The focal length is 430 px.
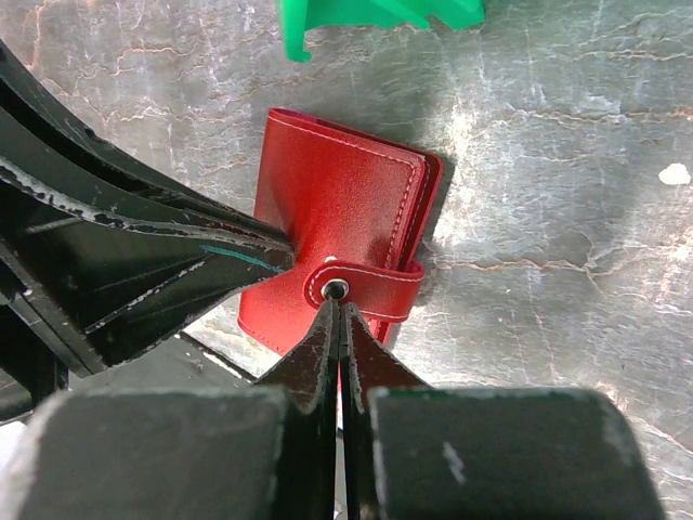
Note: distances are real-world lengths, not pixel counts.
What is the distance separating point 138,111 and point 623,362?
265 mm

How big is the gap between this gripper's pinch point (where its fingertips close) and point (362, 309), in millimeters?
9

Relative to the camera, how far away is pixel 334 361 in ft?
0.310

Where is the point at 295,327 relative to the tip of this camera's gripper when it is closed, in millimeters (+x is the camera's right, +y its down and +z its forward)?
(-20, 12, 38)

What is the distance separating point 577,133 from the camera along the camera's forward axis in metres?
0.132

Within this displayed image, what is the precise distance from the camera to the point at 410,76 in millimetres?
156

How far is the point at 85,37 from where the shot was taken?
0.837 ft

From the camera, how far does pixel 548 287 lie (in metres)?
0.147

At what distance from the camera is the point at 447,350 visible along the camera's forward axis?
6.78 inches

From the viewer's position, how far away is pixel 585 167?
0.133m

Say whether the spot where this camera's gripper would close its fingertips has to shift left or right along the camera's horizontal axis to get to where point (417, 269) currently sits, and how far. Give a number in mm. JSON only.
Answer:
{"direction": "right", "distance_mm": 30}

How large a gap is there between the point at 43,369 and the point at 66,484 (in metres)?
0.123

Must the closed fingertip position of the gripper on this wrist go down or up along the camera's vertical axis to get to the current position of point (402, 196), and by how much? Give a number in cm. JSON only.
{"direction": "up", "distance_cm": 4.0}

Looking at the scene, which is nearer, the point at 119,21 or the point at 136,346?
the point at 136,346

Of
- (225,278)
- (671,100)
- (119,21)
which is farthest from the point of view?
(119,21)

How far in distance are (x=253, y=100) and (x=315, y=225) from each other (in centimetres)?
7.2

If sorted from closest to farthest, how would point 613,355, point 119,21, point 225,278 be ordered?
point 613,355 → point 225,278 → point 119,21

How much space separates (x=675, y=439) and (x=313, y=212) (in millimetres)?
147

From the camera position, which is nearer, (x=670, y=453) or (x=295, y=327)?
(x=670, y=453)

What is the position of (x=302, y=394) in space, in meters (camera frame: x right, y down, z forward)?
(-0.007, 0.023, 0.074)

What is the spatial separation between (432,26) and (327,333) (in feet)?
0.372

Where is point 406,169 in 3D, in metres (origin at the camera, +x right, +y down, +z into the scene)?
(0.021, -0.032, 0.147)

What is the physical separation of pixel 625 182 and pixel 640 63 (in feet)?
0.110

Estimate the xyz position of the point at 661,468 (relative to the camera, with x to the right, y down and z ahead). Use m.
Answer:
(0.106, 0.069, 0.140)

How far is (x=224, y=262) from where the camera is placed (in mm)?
159

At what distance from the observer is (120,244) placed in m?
0.133

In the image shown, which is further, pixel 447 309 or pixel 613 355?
pixel 447 309
